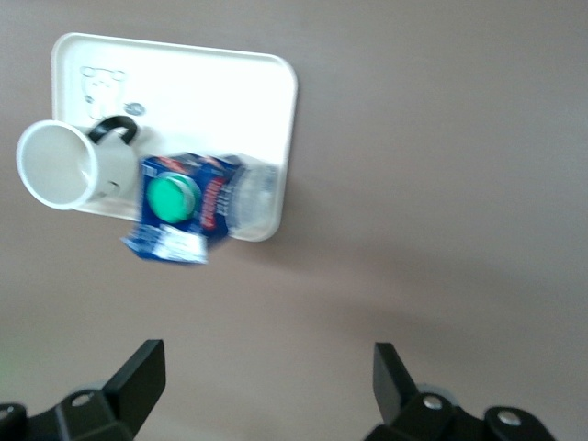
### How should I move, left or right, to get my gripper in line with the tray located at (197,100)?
Left.

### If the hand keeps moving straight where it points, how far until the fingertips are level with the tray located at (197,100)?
28.9cm.

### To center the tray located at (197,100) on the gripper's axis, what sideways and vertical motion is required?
The sideways and vertical offset from the gripper's axis to the tray located at (197,100) is 10.7cm to the left and 17.5cm up.

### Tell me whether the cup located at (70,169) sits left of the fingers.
Yep

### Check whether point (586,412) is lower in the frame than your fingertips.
Yep.

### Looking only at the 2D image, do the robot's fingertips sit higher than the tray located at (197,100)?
Nope.

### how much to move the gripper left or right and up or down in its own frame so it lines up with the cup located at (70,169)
To line the gripper up with the cup located at (70,169) in its own frame, it should move 25.9cm to the left and 9.2cm up.

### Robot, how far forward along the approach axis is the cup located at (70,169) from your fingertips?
27.6cm in the pointing direction.

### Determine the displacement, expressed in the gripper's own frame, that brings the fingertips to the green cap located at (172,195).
You'd move 7.3cm to the left, 6.8cm up and 8.8cm forward.

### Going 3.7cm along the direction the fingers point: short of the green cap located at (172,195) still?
Yep

